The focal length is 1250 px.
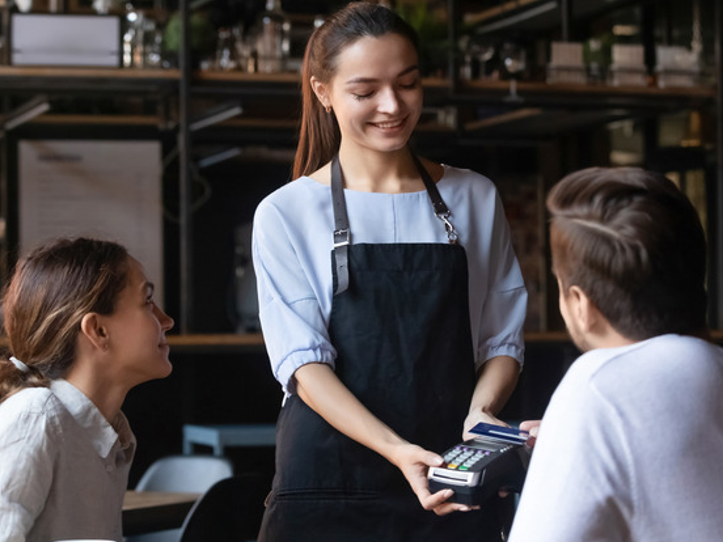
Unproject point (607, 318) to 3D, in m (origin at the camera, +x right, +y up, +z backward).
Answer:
(0.22, -0.04, -1.13)

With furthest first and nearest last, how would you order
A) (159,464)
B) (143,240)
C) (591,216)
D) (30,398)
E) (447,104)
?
(143,240), (447,104), (159,464), (30,398), (591,216)

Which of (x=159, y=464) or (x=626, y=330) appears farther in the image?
(x=159, y=464)

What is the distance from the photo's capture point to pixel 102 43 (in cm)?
528

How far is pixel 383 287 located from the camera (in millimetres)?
1879

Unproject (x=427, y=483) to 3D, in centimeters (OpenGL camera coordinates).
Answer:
(9, -28, -162)

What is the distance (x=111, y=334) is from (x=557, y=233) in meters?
0.93

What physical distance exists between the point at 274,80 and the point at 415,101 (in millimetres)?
3616

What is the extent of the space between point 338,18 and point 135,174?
5.53 metres

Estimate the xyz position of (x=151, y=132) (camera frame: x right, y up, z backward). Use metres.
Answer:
(-1.24, 0.82, -7.39)

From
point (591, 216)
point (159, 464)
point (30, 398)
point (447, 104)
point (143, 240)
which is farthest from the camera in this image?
point (143, 240)

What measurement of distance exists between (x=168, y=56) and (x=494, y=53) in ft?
5.23

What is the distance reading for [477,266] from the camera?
195 centimetres

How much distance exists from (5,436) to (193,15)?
4.21 metres

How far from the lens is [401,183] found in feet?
6.40

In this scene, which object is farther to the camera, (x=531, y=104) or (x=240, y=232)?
(x=240, y=232)

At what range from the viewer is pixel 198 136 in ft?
23.9

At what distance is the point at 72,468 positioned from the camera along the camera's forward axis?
67.3 inches

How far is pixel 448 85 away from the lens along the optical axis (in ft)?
18.5

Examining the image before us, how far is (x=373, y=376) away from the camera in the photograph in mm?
1854

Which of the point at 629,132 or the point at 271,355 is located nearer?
the point at 271,355

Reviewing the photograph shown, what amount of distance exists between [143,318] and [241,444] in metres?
2.90

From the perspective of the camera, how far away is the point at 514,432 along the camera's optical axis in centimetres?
151
